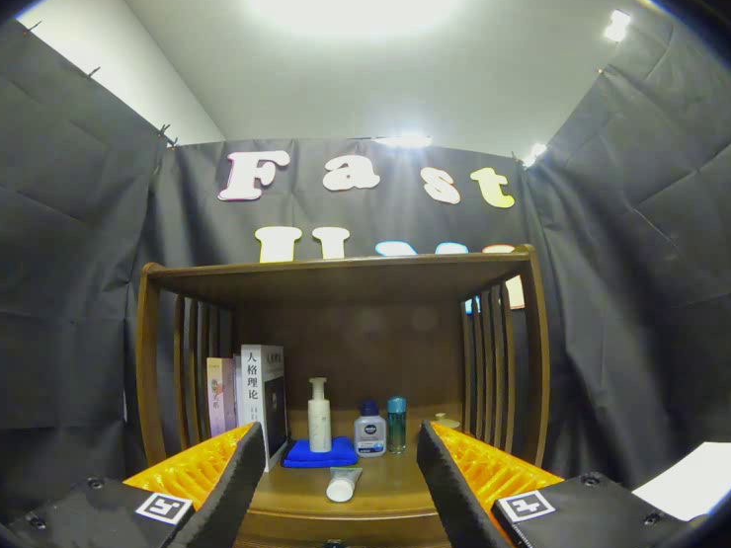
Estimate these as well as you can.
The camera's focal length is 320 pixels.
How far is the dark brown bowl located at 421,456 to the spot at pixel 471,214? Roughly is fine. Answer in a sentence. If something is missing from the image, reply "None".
None

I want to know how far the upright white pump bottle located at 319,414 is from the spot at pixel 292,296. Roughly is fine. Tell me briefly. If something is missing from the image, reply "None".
Just about 257 mm.

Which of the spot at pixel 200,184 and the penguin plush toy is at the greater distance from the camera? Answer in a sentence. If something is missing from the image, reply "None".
None

